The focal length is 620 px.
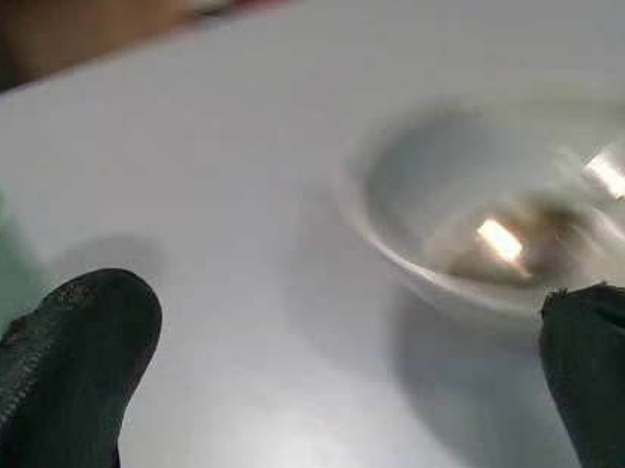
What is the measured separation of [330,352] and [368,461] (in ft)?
0.187

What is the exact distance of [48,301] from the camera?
0.080 meters

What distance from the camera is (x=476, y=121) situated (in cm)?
32.2

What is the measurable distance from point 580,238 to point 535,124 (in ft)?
0.228

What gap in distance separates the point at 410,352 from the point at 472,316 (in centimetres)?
5.3

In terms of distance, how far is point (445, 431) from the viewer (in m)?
0.240

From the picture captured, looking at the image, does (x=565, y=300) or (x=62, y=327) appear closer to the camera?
(x=62, y=327)

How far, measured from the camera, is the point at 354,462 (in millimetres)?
235

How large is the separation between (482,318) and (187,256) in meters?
0.189

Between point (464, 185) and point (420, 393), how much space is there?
11.3cm

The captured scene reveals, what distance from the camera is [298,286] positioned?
317 mm

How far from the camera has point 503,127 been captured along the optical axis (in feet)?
1.050

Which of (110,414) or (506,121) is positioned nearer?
(110,414)

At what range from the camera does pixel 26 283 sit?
283 mm

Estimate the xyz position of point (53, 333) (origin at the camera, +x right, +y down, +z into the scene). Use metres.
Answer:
(-0.031, 0.012, 0.072)

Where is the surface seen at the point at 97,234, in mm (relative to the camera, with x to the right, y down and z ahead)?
(-137, 1, 390)

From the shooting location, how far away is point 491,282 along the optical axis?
10.81 inches

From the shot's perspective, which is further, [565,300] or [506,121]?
[506,121]

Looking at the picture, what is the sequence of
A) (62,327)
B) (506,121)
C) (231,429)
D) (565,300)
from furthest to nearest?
(506,121) > (231,429) > (565,300) > (62,327)

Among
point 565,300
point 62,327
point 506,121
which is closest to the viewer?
point 62,327

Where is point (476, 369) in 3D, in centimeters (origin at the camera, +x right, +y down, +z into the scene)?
(6.8, 5.7, 25.9)

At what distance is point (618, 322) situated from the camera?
0.266 ft

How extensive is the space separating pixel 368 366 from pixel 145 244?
0.558ft
